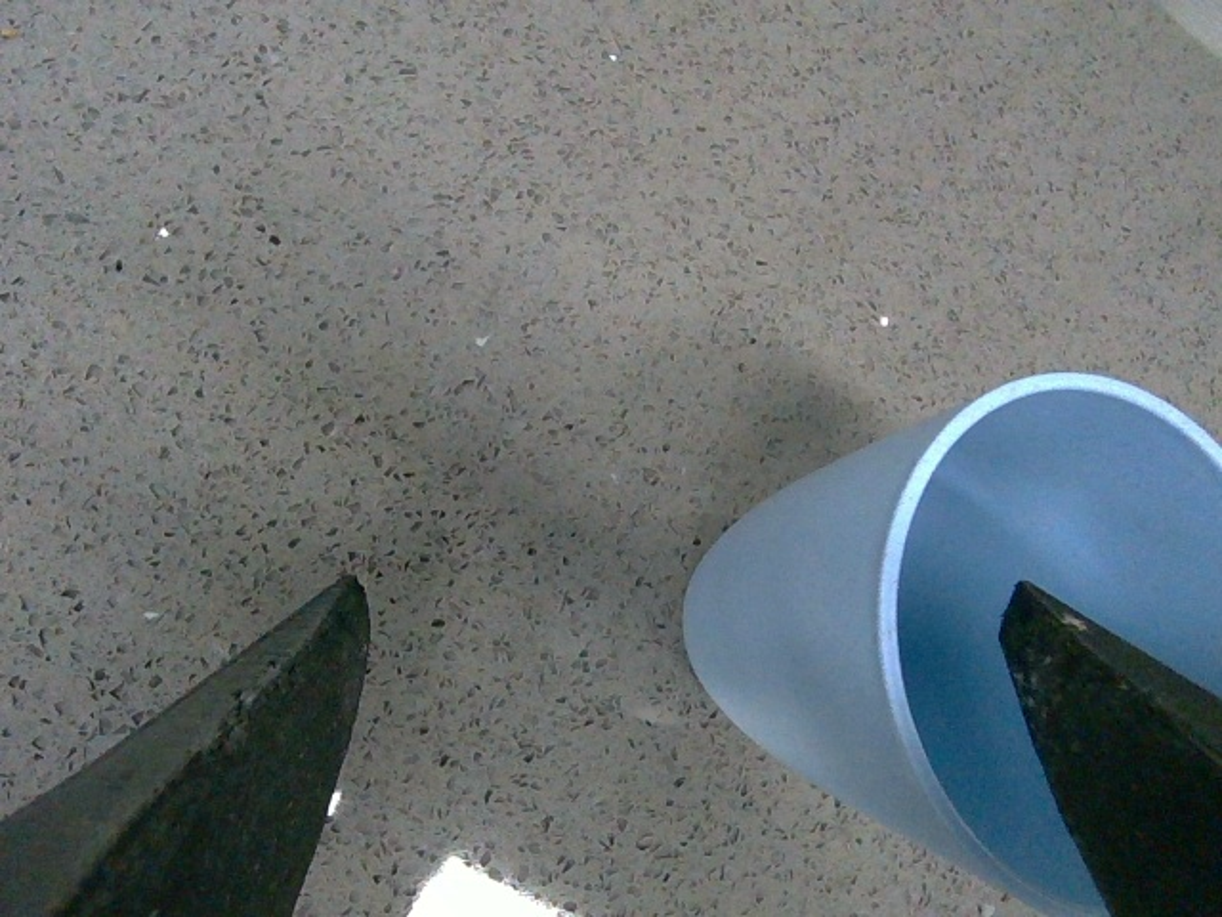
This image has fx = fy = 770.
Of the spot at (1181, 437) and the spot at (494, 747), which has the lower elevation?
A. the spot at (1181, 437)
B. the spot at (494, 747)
B

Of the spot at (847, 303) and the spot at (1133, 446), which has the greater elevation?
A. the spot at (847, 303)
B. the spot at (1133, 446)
B

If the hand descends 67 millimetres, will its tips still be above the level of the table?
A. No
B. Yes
B

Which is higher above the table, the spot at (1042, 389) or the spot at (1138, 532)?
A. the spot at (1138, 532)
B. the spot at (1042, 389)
B

